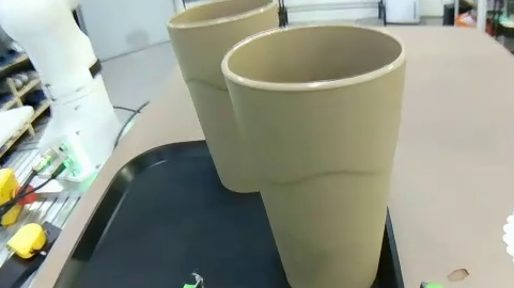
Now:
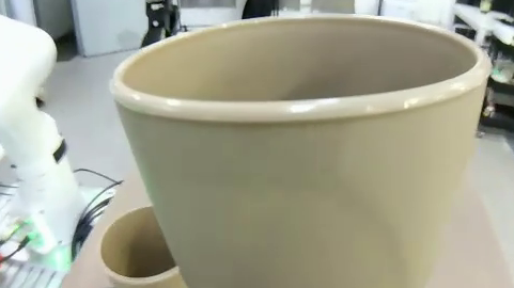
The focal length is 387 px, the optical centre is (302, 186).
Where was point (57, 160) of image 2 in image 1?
[93, 75]
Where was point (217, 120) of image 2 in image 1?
moved
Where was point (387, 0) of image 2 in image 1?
out of view
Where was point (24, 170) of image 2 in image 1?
[59, 86]
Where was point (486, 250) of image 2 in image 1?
out of view
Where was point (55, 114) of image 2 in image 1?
hidden
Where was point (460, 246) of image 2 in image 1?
[512, 89]
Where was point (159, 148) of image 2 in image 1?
moved
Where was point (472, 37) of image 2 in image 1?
out of view
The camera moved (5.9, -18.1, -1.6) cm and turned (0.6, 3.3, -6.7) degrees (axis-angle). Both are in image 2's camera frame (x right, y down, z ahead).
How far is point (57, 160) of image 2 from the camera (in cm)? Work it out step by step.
Same point in image 1: (93, 75)
Lens distortion: too large to triangulate
Estimated depth ≈ 58.1 cm
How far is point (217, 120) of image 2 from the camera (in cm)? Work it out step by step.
Same point in image 1: it moved, so can't triangulate
Estimated depth ≈ 5.7 cm
